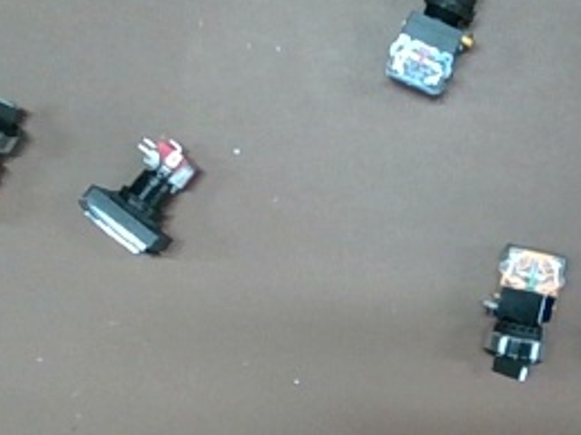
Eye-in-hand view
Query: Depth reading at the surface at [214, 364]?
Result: 21.4 in
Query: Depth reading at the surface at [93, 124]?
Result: 21.7 in
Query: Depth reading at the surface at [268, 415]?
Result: 21.3 in
